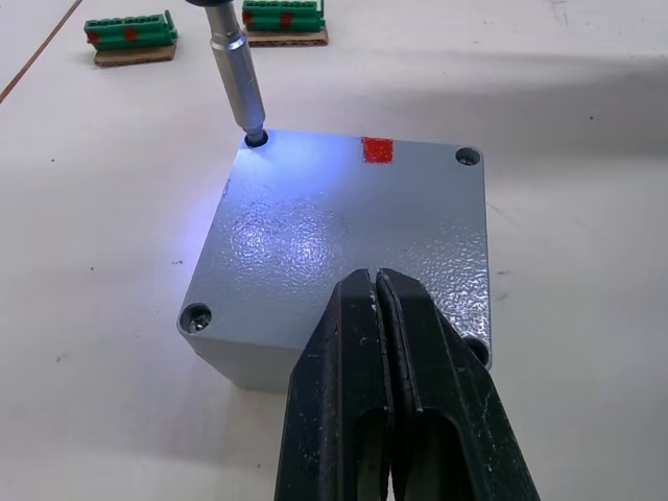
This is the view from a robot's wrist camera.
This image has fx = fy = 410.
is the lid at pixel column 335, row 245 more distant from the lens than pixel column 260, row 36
nope
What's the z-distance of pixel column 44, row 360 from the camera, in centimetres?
15
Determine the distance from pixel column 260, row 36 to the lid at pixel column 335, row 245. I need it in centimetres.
18
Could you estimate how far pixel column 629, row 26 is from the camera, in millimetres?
255
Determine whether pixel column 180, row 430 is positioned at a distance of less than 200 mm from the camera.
yep
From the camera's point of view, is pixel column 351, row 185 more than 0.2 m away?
nope
